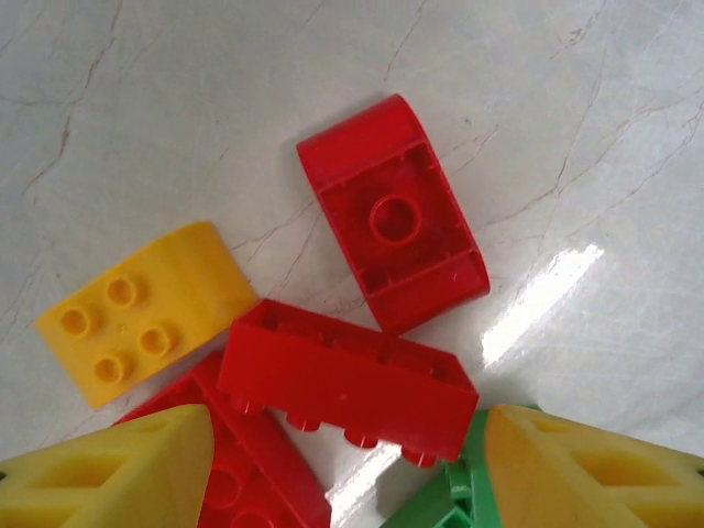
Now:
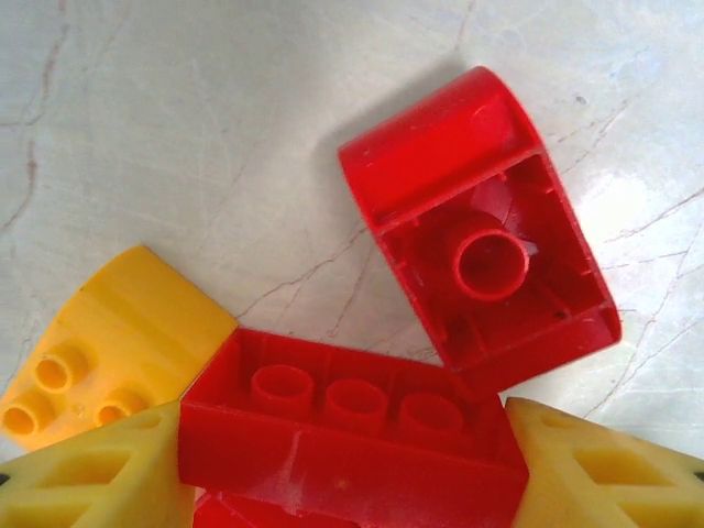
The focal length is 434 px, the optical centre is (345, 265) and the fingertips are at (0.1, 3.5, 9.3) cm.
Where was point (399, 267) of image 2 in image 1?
[331, 216]
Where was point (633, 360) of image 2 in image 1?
[508, 317]
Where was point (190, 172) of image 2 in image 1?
[188, 149]
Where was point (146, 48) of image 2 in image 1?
[169, 59]
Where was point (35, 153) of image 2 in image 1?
[70, 125]
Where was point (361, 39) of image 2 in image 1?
[322, 68]
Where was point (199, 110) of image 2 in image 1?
[201, 105]
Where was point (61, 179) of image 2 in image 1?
[86, 147]
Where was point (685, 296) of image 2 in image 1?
[544, 269]
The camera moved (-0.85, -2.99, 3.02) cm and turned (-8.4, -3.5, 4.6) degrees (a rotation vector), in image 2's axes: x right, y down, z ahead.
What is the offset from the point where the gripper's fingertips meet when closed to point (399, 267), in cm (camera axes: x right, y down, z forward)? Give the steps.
Same point in image 1: (331, 216)
Lens distortion: small
Corrected for the turn = (331, 216) rotated by (8.4, 3.5, -4.6) degrees = (351, 150)
Shift in y = 150 − 267 = -117 px
Pixels from centre = 150 − 265 = -115 px
Depth = (focal length × move down − pixels from centre × move ahead) ÷ shift = (434 × (-2.99) − (-115) × 3.02) ÷ (-117) = (-1297.66 − (-347.3)) ÷ (-117) = -950.36 ÷ (-117) = 8.1 cm
Right of the camera = (x − centre x) × depth ÷ focal length = (399 − 345) × 8.1 ÷ 434 = 1.0 cm
Down from the camera = (y − centre y) × depth ÷ focal length = (267 − 265) × 8.1 ÷ 434 = 0.0 cm
From the fingertips = (right, down, depth) − fingertips = (1.0, 0.0, 8.1) − (0.1, 3.5, 9.3) = (0.9, -3.5, -1.2) cm
Between the fingers? no
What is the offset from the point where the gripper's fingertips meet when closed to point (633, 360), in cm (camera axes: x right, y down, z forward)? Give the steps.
Same point in image 1: (508, 317)
Lens distortion: small
Corrected for the turn = (508, 317) rotated by (8.4, 3.5, -4.6) degrees = (539, 239)
Shift in y = 239 − 360 = -121 px
Pixels from centre = 239 − 265 = -26 px
Depth = (focal length × move down − pixels from centre × move ahead) ÷ shift = (434 × (-2.99) − (-26) × 3.02) ÷ (-121) = (-1297.66 − (-78.52)) ÷ (-121) = -1219.14 ÷ (-121) = 10.1 cm
Right of the camera = (x − centre x) × depth ÷ focal length = (633 − 345) × 10.1 ÷ 434 = 6.7 cm
Down from the camera = (y − centre y) × depth ÷ focal length = (360 − 265) × 10.1 ÷ 434 = 2.2 cm
From the fingertips = (right, down, depth) − fingertips = (6.7, 2.2, 10.1) − (0.1, 3.5, 9.3) = (6.6, -1.3, 0.8) cm
Between the fingers? no
